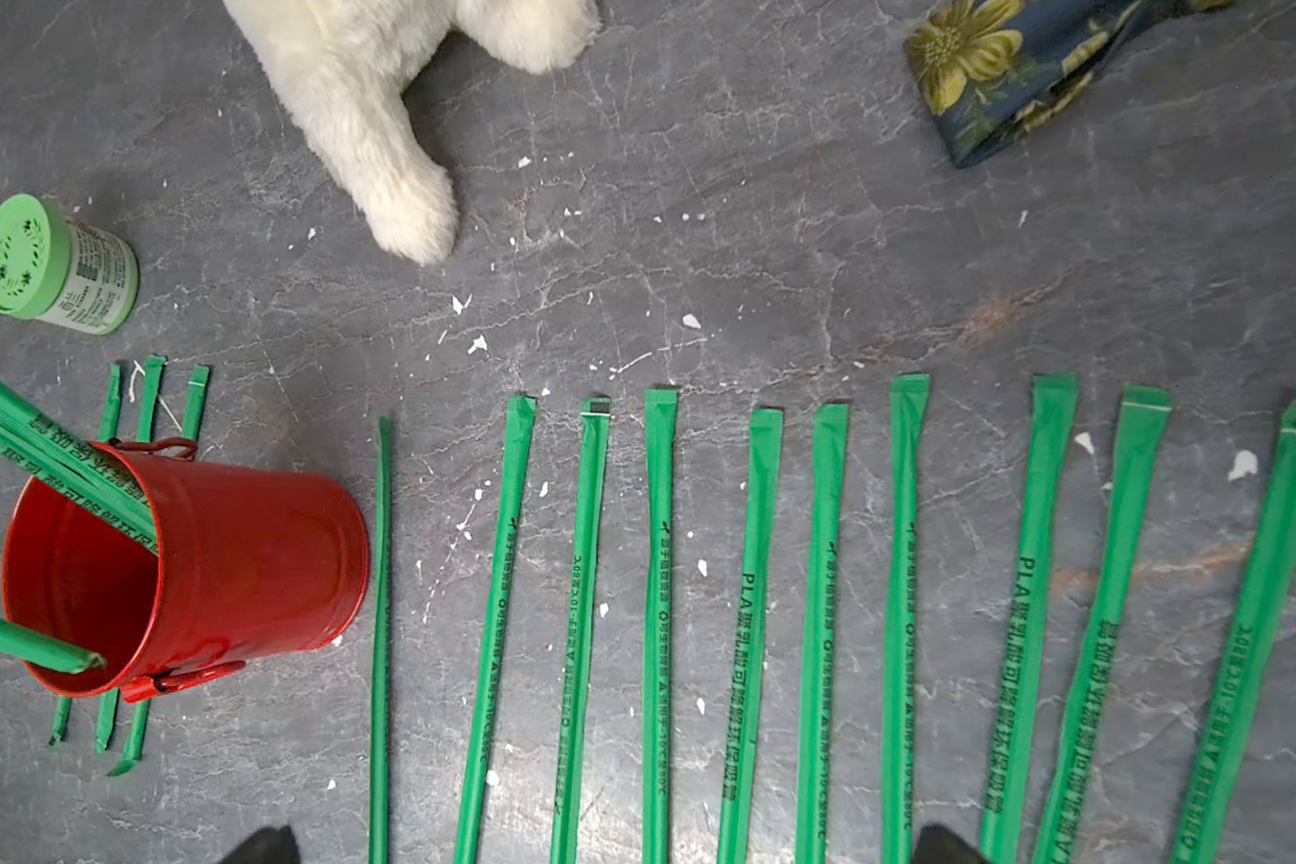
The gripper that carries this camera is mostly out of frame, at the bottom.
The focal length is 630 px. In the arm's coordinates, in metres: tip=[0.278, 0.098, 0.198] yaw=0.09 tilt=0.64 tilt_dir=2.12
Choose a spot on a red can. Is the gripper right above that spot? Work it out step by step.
Red can: pixel (252, 567)
Going straight down, the gripper lands at: (753, 672)
Gap right in the picture ~ -0.203 m
Gap up in the picture ~ 0.040 m
Picture right, in the arm's axes = (cos(yaw), sin(yaw)) = (cos(0.09), sin(0.09)) = (0.996, 0.090)
Picture up, in the arm's axes = (-sin(yaw), cos(yaw)) = (-0.090, 0.996)
Move = gap right * picture right + gap up * picture up = -0.203 * (0.996, 0.090) + 0.040 * (-0.090, 0.996) = (-0.206, 0.022) m
New position = tip + move = (0.278, 0.098) + (-0.206, 0.022) = (0.072, 0.120) m
Length of the move = sqrt((-0.206)**2 + 0.022**2) = 0.207 m
Lined up (within 0.02 m)? 0.207 >= 0.02, so no
